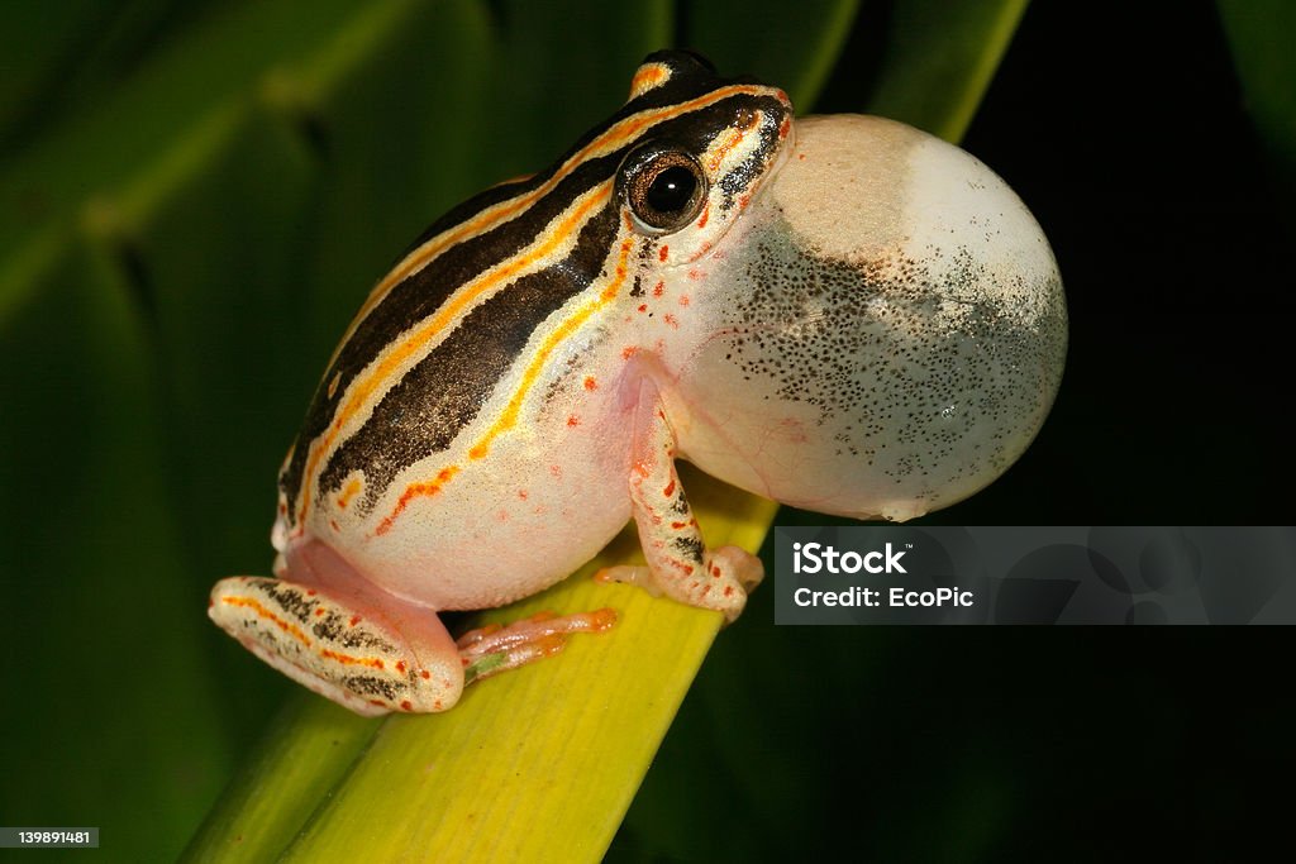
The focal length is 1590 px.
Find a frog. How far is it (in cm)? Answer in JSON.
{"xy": [643, 375], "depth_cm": 7.2}
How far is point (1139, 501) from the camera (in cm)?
9.7
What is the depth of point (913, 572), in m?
0.087
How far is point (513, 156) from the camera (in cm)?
9.1
